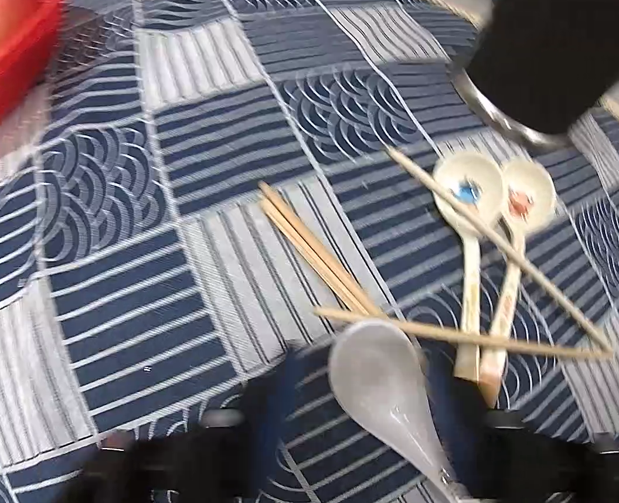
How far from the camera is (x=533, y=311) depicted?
0.166 metres

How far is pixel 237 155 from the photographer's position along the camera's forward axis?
6.90 inches

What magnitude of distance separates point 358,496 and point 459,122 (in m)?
0.220

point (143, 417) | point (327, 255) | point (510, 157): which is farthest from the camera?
point (510, 157)

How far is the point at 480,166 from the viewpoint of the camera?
178mm

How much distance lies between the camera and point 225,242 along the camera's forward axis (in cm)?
15.8

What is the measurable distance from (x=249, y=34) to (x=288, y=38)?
27 millimetres

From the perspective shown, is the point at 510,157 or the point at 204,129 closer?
the point at 204,129

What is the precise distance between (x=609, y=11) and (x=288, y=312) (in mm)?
231

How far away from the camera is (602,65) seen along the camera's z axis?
5.53 inches

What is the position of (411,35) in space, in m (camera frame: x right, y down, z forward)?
(0.075, -0.173, 0.242)

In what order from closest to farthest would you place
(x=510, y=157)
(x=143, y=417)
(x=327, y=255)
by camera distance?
(x=143, y=417) → (x=327, y=255) → (x=510, y=157)

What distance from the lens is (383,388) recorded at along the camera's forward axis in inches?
5.00

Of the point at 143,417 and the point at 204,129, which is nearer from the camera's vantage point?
the point at 143,417

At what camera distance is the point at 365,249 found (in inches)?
6.56

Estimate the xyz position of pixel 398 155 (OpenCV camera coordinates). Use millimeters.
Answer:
(47, -53, 187)

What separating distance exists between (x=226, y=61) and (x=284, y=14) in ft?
0.234

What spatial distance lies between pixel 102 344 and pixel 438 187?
17.7 centimetres

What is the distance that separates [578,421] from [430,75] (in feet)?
0.808

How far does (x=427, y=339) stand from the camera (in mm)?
151

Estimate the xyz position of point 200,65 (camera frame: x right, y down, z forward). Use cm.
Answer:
(-7.1, -11.4, 19.6)

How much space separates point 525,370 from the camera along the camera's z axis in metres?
0.154

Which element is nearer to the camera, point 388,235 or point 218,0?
point 388,235
